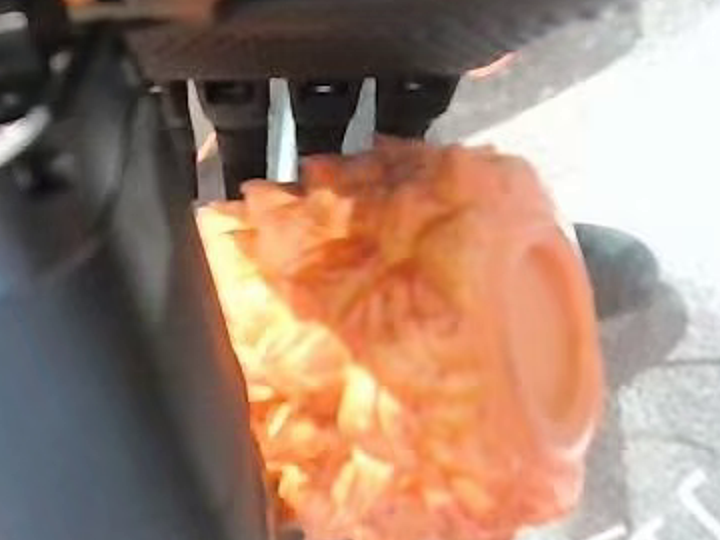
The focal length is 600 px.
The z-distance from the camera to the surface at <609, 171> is 0.213 meters.
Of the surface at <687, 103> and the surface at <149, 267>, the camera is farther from the surface at <687, 103>.
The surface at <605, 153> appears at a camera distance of 0.216 meters.
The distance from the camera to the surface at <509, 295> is 0.107 meters.
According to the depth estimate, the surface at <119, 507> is 0.066 meters from the camera.
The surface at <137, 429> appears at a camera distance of 0.063 meters.
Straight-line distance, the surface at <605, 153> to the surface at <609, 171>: 0.007 meters.
